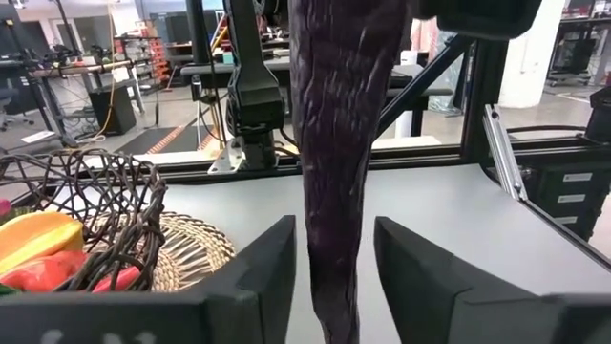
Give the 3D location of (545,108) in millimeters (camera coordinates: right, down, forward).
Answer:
(2616, -731, 3372)

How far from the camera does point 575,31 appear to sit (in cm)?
382.4

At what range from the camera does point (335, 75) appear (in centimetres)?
6.7

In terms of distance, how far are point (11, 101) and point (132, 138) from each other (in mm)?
1275

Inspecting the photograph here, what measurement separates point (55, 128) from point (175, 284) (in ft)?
13.391

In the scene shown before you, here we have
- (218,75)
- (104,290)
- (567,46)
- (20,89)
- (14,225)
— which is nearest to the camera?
(104,290)

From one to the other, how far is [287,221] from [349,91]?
0.049 m

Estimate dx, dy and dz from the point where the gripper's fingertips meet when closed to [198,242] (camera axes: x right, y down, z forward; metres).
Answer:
(-0.138, 0.059, 0.248)

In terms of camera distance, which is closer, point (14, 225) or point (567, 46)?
point (14, 225)

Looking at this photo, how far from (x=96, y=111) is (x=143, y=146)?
0.810 m

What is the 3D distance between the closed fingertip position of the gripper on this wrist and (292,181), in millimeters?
385

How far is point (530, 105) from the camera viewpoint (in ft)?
11.372

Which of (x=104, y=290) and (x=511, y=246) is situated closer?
(x=104, y=290)

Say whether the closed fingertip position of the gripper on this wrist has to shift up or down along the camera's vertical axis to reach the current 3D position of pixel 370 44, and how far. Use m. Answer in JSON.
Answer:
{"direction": "up", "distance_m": 0.046}

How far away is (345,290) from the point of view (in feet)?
0.309

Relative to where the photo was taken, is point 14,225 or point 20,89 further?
point 20,89

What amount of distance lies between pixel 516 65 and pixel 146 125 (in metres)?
4.263

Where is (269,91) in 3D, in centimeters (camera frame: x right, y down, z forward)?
(-5.8, -12.6, 46.6)

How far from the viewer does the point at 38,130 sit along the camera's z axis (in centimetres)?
331.7

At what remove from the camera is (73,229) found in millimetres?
304

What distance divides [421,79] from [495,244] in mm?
250

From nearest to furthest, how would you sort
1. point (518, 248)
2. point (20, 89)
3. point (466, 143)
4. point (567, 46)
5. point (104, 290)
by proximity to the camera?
point (104, 290)
point (518, 248)
point (466, 143)
point (20, 89)
point (567, 46)

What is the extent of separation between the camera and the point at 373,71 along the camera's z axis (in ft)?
0.217

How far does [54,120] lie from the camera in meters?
3.263

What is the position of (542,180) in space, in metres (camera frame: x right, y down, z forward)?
(0.387, 0.009, 0.505)

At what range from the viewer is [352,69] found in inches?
2.59

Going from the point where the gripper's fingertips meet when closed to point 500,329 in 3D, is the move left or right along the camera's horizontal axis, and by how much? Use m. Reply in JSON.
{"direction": "right", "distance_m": 0.019}
